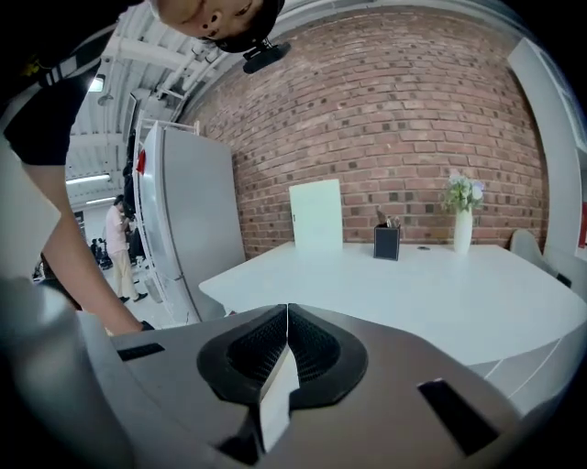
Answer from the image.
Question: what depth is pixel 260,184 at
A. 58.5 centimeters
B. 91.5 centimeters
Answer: B. 91.5 centimeters

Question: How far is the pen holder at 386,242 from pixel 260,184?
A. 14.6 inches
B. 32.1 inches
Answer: B. 32.1 inches

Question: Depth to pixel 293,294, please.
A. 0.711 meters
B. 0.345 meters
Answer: B. 0.345 meters

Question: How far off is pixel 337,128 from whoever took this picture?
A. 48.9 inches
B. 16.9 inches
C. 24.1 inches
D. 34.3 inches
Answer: C. 24.1 inches

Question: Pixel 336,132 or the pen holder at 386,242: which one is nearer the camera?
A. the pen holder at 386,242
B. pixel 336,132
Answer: A. the pen holder at 386,242

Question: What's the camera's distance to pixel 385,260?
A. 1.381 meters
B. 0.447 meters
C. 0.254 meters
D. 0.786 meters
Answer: B. 0.447 meters

